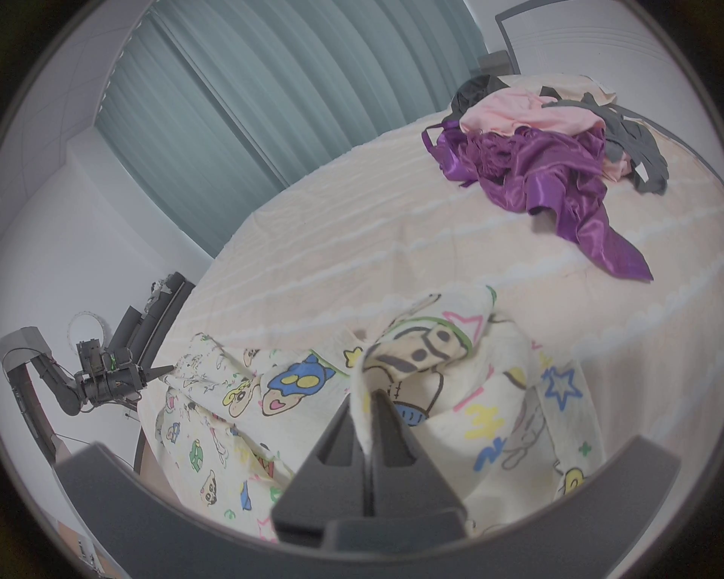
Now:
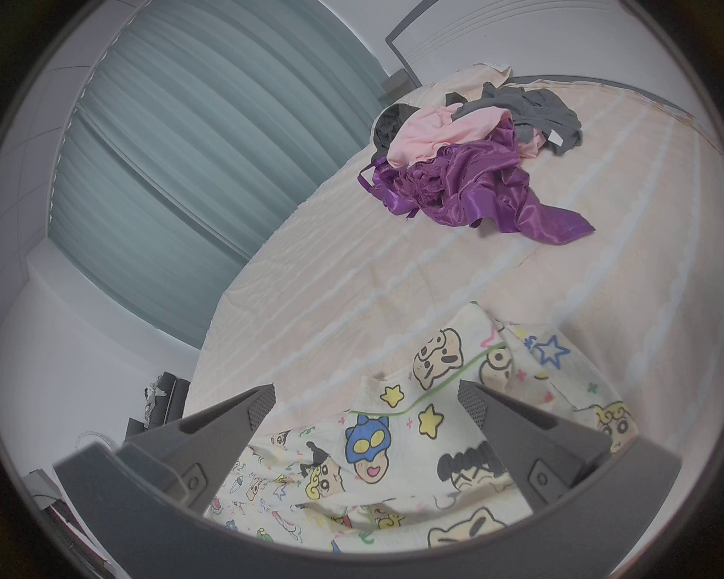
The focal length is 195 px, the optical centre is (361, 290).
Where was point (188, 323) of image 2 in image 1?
[211, 232]
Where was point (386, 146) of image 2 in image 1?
[463, 111]
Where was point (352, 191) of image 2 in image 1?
[412, 146]
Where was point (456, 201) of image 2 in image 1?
[520, 184]
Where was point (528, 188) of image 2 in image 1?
[600, 203]
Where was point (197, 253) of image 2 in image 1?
[239, 168]
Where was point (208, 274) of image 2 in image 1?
[244, 190]
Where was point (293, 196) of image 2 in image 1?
[351, 138]
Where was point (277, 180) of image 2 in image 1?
[340, 117]
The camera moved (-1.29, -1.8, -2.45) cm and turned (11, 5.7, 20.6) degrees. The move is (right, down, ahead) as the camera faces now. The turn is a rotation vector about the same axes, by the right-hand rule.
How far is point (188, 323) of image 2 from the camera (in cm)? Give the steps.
In image 1: (211, 232)
Lens distortion: too large to triangulate
Depth ≈ 169.8 cm
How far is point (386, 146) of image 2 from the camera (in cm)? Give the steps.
In image 1: (463, 111)
Lens distortion: too large to triangulate
Depth ≈ 43.6 cm
